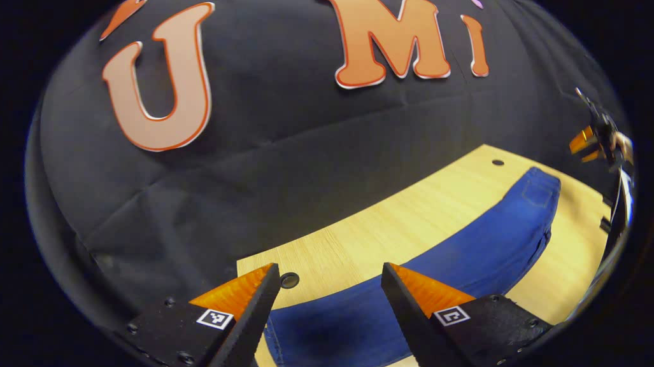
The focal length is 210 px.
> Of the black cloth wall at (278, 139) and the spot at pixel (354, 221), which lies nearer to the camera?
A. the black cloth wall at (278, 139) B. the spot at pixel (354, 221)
A. the black cloth wall at (278, 139)
